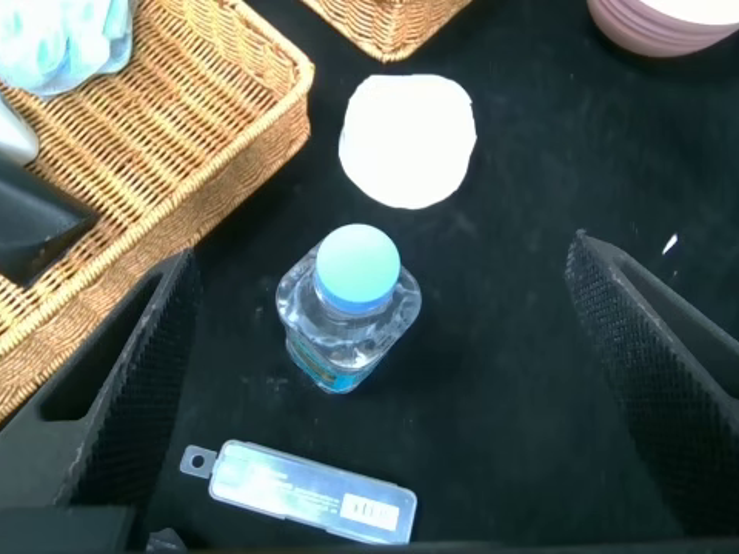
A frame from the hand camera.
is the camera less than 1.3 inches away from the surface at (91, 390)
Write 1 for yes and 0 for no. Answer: 0
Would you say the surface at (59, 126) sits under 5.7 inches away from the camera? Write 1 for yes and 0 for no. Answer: 0
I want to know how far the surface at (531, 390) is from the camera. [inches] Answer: The range from the camera to the surface at (531, 390) is 13.6 inches.
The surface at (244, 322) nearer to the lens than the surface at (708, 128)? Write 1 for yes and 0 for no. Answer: 1
